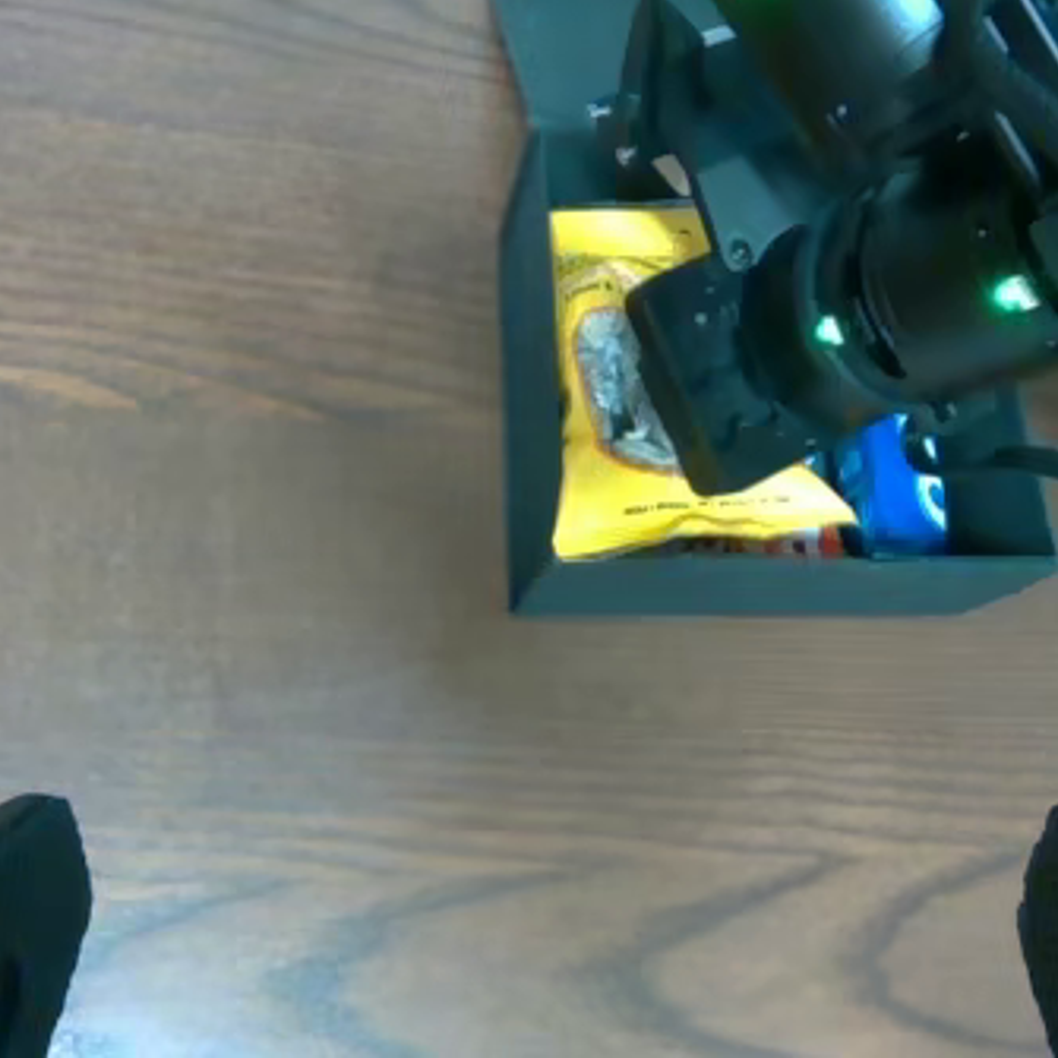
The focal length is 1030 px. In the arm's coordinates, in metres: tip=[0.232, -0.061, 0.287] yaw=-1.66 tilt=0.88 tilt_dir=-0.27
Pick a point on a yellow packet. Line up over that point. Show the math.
Yellow packet: pixel (636, 506)
Where the gripper would land: (359, 906)
Offset right in the picture ~ 0.075 m
Offset up in the picture ~ 0.124 m
Picture right, in the arm's axes = (cos(yaw), sin(yaw)) = (cos(-1.66), sin(-1.66)) = (-0.089, -0.996)
Picture up, in the arm's axes = (-sin(yaw), cos(yaw)) = (0.996, -0.089)
Move = offset right * picture right + offset up * picture up = 0.075 * (-0.089, -0.996) + 0.124 * (0.996, -0.089) = (0.117, -0.086) m
Goal = tip + move = (0.232, -0.061) + (0.117, -0.086) = (0.349, -0.147) m
Distance to move = sqrt(0.117**2 + (-0.086)**2) = 0.145 m
Lined up before moving (within 0.02 m)? 0.145 >= 0.02, so no
